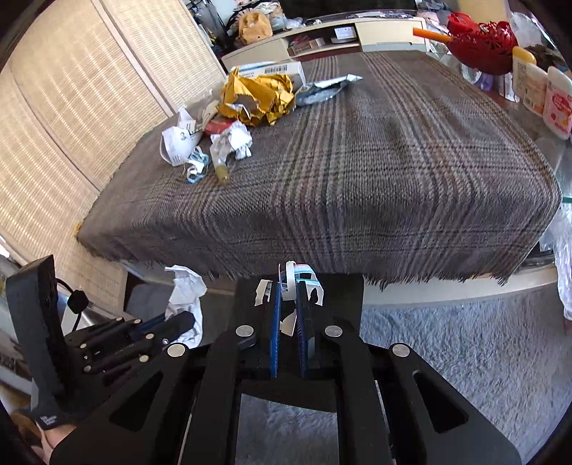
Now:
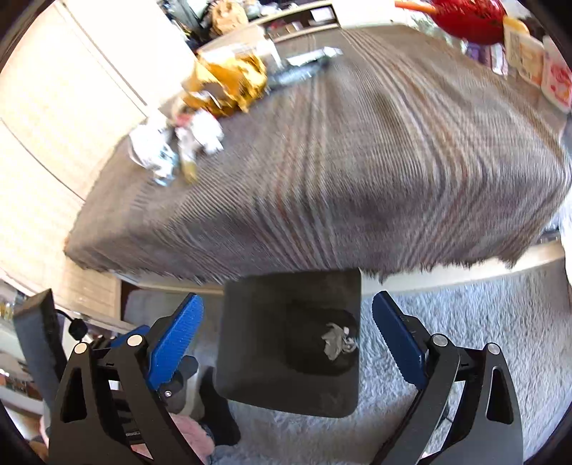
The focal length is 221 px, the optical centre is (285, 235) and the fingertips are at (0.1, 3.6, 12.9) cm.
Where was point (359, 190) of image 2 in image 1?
[367, 200]
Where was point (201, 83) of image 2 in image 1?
[236, 95]
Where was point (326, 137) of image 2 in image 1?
[344, 155]
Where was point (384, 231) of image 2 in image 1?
[386, 237]
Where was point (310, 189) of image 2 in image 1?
[328, 196]
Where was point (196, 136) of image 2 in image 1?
[232, 145]
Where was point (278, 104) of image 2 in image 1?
[303, 122]
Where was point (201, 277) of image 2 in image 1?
[214, 272]
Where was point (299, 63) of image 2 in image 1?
[322, 86]
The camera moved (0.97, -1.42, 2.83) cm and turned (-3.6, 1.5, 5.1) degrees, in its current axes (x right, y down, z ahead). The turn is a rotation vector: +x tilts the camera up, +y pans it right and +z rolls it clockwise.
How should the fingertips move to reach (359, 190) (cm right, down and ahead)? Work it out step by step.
Same point in image 1: (367, 200)
Lens distortion: too large to triangulate
Depth by eye ≈ 12.3 cm
Right of the camera ≈ 4.4 cm
Down from the camera ≈ -2.6 cm
Offset = (right, down, depth) − fingertips = (4.4, -2.6, 12.3) − (0.1, 3.6, 12.9) = (4.3, -6.2, -0.6) cm
Is that point where the fingertips would close? no
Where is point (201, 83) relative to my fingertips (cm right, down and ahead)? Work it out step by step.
Same point in image 1: (236, 95)
Lens distortion: too large to triangulate
Depth by eye ≈ 17.7 cm
Right of the camera ≈ -8.8 cm
Down from the camera ≈ -15.9 cm
Offset = (right, down, depth) − fingertips = (-8.8, -15.9, 17.7) − (0.1, 3.6, 12.9) = (-8.9, -19.5, 4.8) cm
Is that point where the fingertips would close? no
